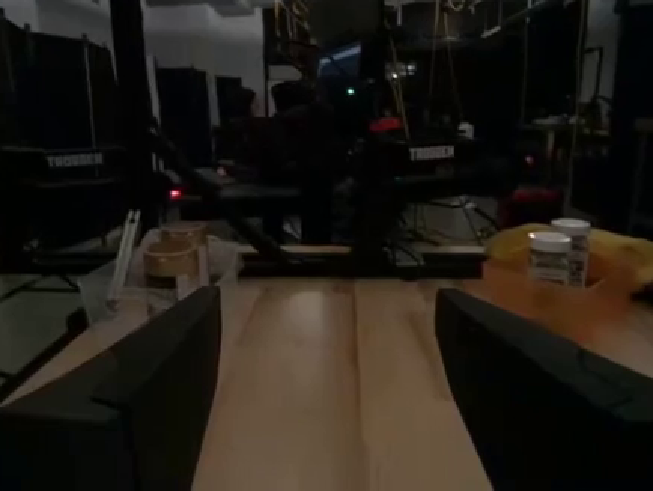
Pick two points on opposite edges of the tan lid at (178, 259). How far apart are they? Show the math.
Actual size ≈ 5.5 cm
Edge pixels: (145, 259), (197, 259)
Size in the image = 197 − 145 = 52 px
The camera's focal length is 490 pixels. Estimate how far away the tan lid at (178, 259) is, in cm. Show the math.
Depth = focal length × actual size / size in the image = 490 × 5.5 / 52 = 51.8 cm
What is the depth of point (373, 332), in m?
0.58
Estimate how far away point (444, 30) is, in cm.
518.5
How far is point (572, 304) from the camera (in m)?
0.54
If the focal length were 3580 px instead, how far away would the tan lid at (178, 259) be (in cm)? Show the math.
Depth = focal length × actual size / size in the image = 3580 × 5.5 / 52 = 378.7 cm
